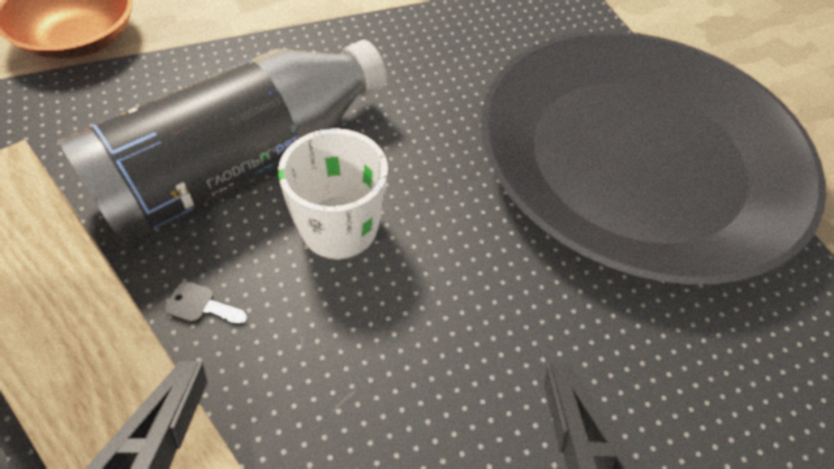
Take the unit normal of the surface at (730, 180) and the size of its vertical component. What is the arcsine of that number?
90 deg
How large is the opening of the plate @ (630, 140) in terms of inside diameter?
192 millimetres
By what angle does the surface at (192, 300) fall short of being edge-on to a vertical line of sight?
90 deg
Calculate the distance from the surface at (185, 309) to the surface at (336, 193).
101 millimetres
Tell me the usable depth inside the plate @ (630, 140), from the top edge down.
16 millimetres
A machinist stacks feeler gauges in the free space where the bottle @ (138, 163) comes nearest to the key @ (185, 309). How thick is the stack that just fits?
32 millimetres
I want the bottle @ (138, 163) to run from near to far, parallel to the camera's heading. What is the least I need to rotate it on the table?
48 deg
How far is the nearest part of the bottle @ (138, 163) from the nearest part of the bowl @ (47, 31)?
94 millimetres
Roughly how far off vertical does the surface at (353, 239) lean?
7 deg
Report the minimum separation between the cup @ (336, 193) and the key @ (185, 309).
48 millimetres
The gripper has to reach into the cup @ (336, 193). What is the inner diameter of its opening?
47 millimetres
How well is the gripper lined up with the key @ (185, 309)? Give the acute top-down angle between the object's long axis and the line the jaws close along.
17 deg
